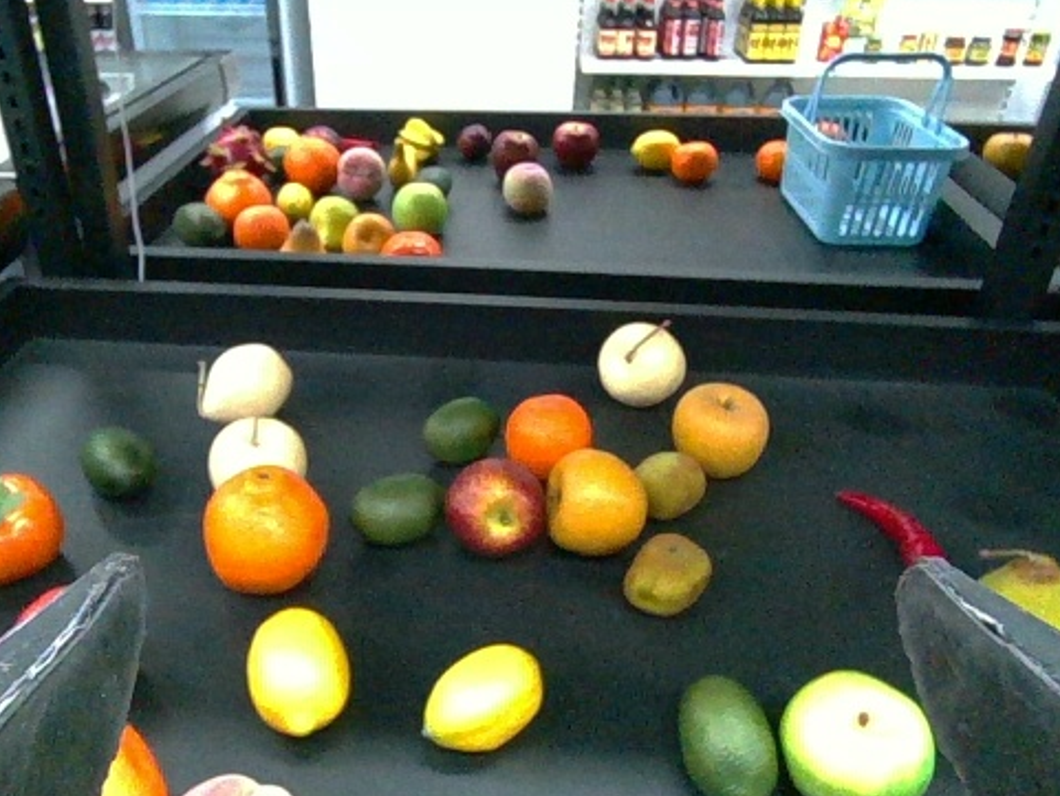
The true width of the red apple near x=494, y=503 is 8.1 centimeters.
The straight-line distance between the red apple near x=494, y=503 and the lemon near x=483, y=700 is 18.1 centimeters.
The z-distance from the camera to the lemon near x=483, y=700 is 55.9 centimeters.
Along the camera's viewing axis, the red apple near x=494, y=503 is 70.4 centimeters out.
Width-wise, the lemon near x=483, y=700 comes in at 7.4 centimeters.
